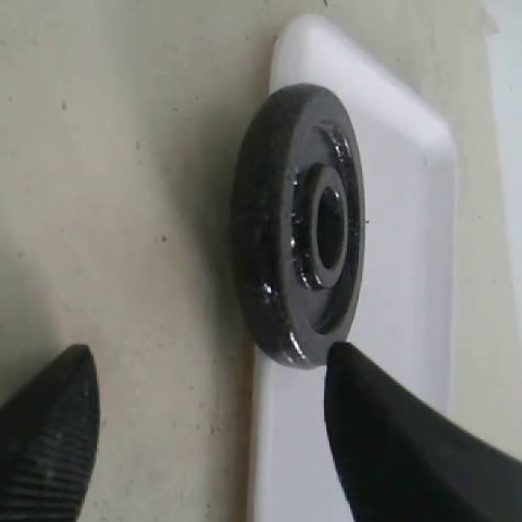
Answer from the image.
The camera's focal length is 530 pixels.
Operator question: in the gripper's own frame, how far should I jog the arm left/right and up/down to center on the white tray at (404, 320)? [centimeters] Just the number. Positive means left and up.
[-10.6, -7.0]

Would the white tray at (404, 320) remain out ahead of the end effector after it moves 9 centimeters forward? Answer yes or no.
Yes

